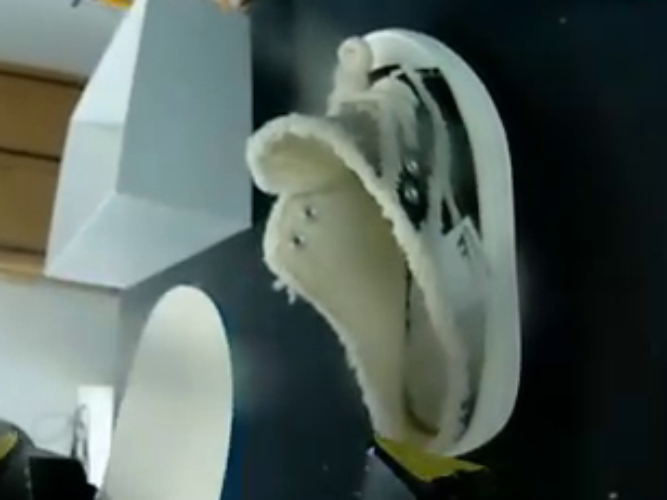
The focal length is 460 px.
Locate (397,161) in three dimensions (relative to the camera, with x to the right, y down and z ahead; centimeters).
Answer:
(2.8, -3.7, 19.0)

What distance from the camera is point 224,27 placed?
497mm

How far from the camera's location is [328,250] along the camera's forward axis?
9.76 inches

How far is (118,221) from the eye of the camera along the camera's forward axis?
0.415 metres

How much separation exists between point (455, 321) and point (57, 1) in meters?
2.121

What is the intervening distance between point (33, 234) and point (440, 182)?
1.421m

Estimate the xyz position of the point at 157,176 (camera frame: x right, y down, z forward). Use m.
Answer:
(-0.155, -0.068, 0.388)

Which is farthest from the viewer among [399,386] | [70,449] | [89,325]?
[89,325]

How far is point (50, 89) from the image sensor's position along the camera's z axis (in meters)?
1.386

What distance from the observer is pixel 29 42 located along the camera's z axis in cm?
139.8

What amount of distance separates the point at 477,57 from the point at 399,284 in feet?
0.523

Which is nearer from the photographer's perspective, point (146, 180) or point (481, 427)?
point (481, 427)

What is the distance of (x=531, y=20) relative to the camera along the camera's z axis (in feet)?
0.811

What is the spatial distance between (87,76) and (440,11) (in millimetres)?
1630

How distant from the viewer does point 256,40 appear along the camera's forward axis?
0.512 meters

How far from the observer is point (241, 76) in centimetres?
49.3

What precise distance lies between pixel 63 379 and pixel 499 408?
1490 mm

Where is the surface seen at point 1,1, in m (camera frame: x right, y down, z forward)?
(-1.292, -1.124, 1.360)

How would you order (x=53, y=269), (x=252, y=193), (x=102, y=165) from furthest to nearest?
(x=102, y=165)
(x=53, y=269)
(x=252, y=193)

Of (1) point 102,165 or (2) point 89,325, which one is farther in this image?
(2) point 89,325

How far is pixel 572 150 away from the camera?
0.224m

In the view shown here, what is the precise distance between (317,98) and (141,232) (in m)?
0.227
